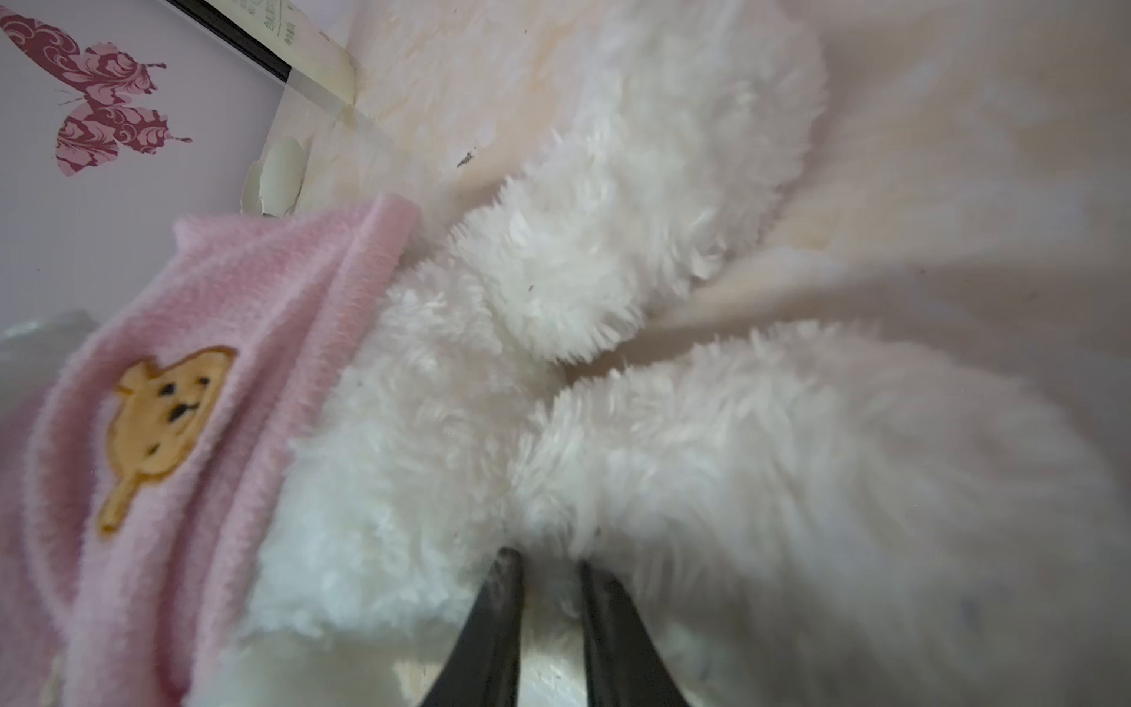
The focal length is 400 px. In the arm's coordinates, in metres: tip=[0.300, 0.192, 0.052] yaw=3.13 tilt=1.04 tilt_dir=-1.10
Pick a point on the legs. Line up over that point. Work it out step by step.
Legs: pixel (612, 275)
Where the gripper would land: (544, 561)
Offset right in the picture ≈ 0.023 m
Offset up in the picture ≈ 0.065 m
Picture right, in the arm's axes = (cos(yaw), sin(yaw)) = (cos(3.13), sin(3.13)) = (-1.000, 0.012)
Picture up, in the arm's axes = (-sin(yaw), cos(yaw)) = (-0.012, -1.000)
Move = offset right × picture right + offset up × picture up = 0.023 × (-1.000, 0.012) + 0.065 × (-0.012, -1.000) = (-0.024, -0.065) m
Goal = tip + move = (0.300, 0.192) + (-0.024, -0.065) = (0.276, 0.127) m
Length of the move = √((-0.024)² + (-0.065)²) = 0.069 m
Lined up before moving (within 0.02 m)? 0.069 ≥ 0.02, so no
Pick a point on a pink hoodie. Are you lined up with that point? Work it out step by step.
Pink hoodie: pixel (214, 307)
Where the gripper would land: (544, 561)
Offset right in the picture ≈ -0.100 m
Offset up in the picture ≈ 0.072 m
Picture right, in the arm's axes = (cos(yaw), sin(yaw)) = (cos(3.13), sin(3.13)) = (-1.000, 0.012)
Picture up, in the arm's axes = (-sin(yaw), cos(yaw)) = (-0.012, -1.000)
Move = offset right × picture right + offset up × picture up = -0.100 × (-1.000, 0.012) + 0.072 × (-0.012, -1.000) = (0.099, -0.073) m
Goal = tip + move = (0.300, 0.192) + (0.099, -0.073) = (0.399, 0.119) m
Length of the move = √(0.099² + (-0.073)²) = 0.123 m
Lined up (within 0.02 m)? 0.123 ≥ 0.02, so no
